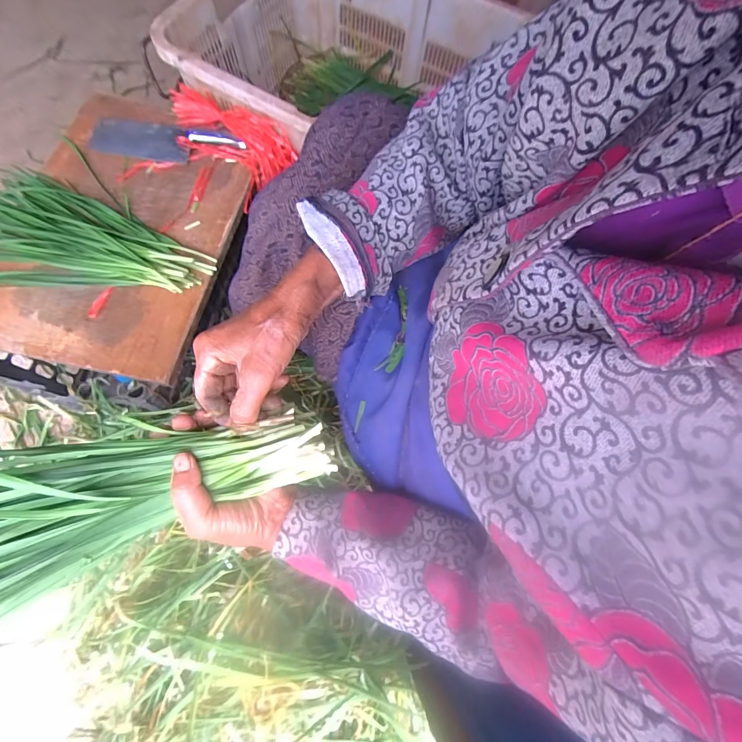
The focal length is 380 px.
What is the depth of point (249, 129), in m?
0.66
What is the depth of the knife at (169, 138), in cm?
68.2
